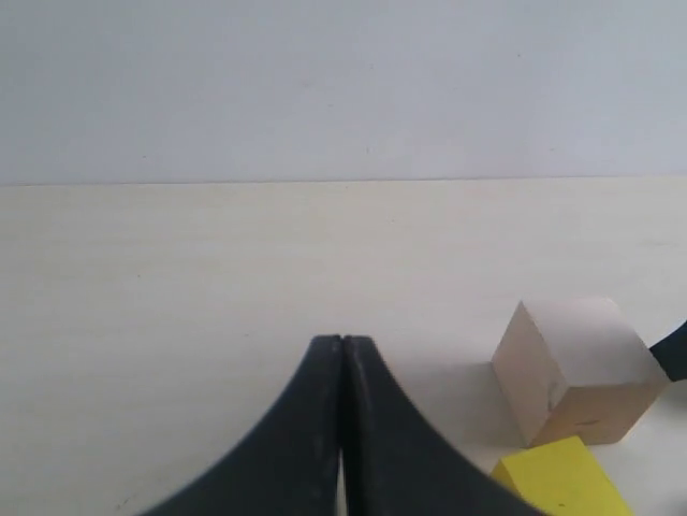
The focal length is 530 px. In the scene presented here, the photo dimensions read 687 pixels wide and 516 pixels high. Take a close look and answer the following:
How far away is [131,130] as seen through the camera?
21.83 inches

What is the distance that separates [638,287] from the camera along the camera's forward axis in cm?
56.4

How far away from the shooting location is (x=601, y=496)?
316 mm

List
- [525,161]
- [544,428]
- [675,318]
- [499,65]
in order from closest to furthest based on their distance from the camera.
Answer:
[544,428] < [675,318] < [499,65] < [525,161]

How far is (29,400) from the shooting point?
1.246 feet

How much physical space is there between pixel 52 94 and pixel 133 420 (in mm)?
328

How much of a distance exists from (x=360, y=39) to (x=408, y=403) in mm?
509

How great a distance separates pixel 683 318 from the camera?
536 millimetres

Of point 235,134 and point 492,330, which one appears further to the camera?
point 235,134

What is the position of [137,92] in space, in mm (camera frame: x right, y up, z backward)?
(-203, 141, -531)

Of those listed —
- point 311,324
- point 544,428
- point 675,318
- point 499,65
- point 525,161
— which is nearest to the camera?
point 544,428

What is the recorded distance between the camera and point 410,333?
0.473 metres

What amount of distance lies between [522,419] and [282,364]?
187 millimetres

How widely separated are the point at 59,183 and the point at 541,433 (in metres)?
0.525

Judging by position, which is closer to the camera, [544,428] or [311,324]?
[544,428]

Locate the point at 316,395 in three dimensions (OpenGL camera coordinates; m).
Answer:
(-0.004, -0.027, -0.089)

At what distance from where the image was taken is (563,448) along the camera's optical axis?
33.5cm

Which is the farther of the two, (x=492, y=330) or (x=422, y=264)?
(x=422, y=264)

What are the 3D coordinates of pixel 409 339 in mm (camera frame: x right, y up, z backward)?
(60, -93, -469)

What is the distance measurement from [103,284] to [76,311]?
0.035 metres

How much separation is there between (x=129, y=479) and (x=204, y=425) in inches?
2.26

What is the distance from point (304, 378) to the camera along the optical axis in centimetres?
9.4

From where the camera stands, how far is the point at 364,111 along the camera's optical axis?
0.598 m
